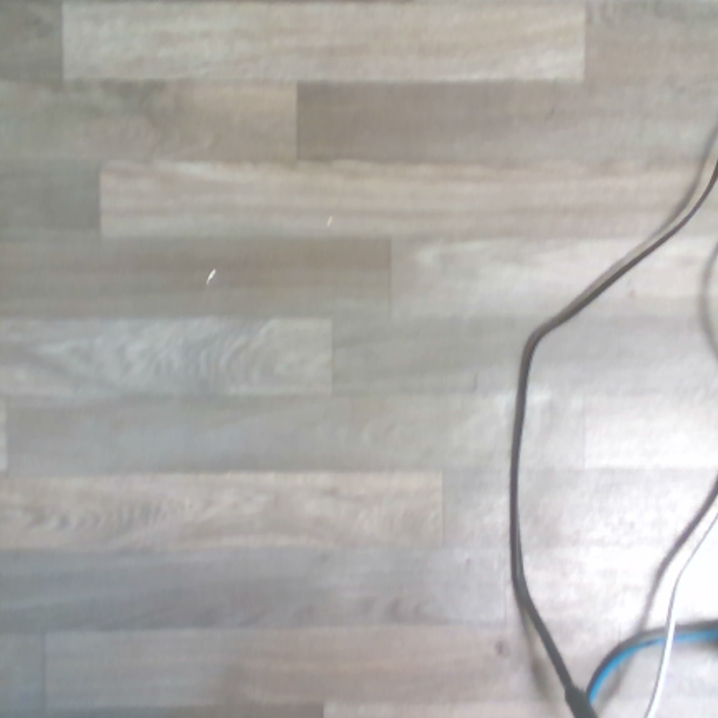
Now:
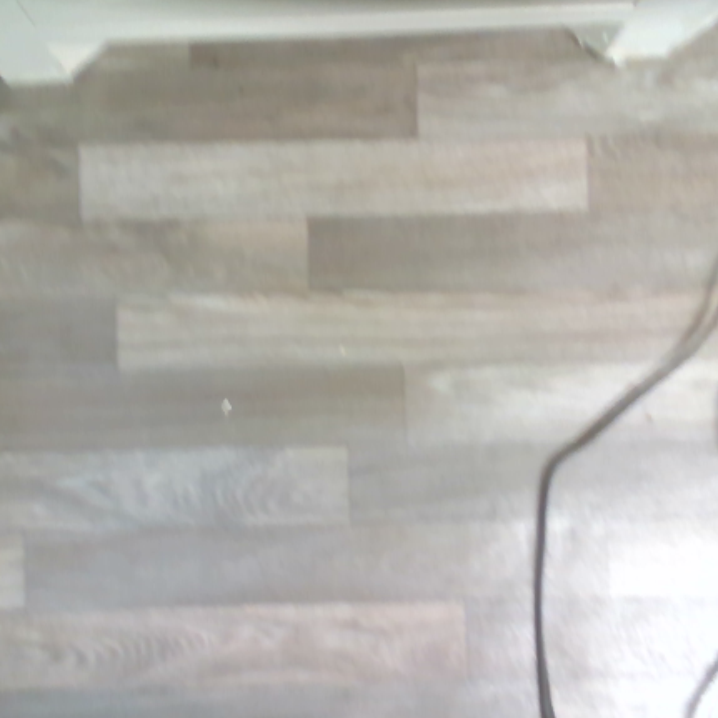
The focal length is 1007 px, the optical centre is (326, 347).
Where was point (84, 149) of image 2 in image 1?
[67, 5]
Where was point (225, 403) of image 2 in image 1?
[211, 273]
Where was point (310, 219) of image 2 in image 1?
[300, 84]
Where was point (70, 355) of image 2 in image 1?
[52, 220]
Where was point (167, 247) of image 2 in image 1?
[151, 110]
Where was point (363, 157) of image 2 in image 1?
[355, 20]
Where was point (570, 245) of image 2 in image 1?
[563, 118]
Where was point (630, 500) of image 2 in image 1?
[610, 376]
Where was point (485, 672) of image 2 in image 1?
[462, 539]
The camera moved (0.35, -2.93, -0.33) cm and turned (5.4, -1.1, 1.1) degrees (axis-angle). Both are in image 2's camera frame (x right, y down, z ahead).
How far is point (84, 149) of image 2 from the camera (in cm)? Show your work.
Match in image 1: (67, 5)
Lens distortion: small
Without the rotation = (67, 5) rotated by (-5.4, 1.1, -1.1) degrees = (89, 114)
Disparity in y = 114 - 149 = -35 px
Pixels from centre = 114 - 347 = -233 px
Depth = (focal length × move down - pixels from centre × move ahead) / disparity = (1007 × (-2.93) - (-233) × (-0.33)) / (-35) = (-2950.51 - 76.89) / (-35) = -3027.4 / (-35) = 86.5 cm
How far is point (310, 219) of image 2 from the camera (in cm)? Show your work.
Match in image 1: (300, 84)
Lens distortion: small
Without the rotation = (300, 84) rotated by (-5.4, 1.1, -1.1) degrees = (316, 184)
Disparity in y = 184 - 219 = -35 px
Pixels from centre = 184 - 347 = -163 px
Depth = (focal length × move down - pixels from centre × move ahead) / disparity = (1007 × (-2.93) - (-163) × (-0.33)) / (-35) = (-2950.51 - 53.79) / (-35) = -3004.3 / (-35) = 85.8 cm
